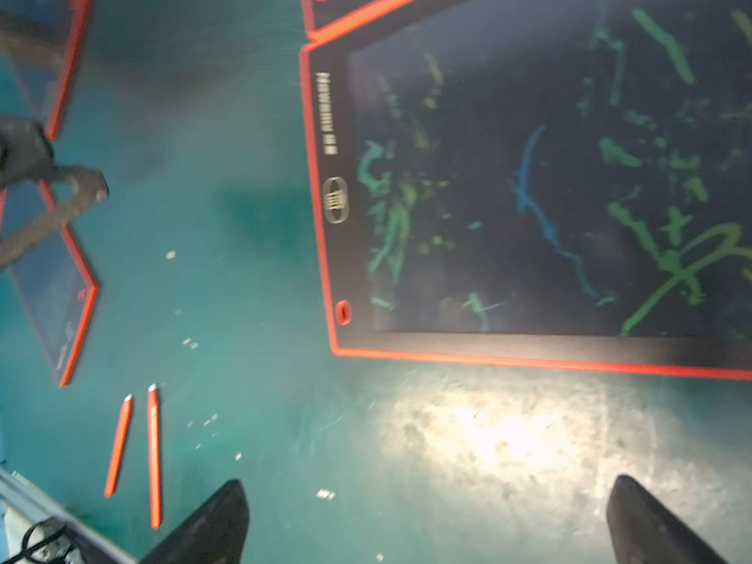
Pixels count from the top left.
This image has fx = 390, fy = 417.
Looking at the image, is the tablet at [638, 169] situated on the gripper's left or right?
right

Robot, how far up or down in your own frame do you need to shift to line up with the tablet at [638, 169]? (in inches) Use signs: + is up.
2.5

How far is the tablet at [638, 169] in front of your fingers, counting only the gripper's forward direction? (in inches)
2.8

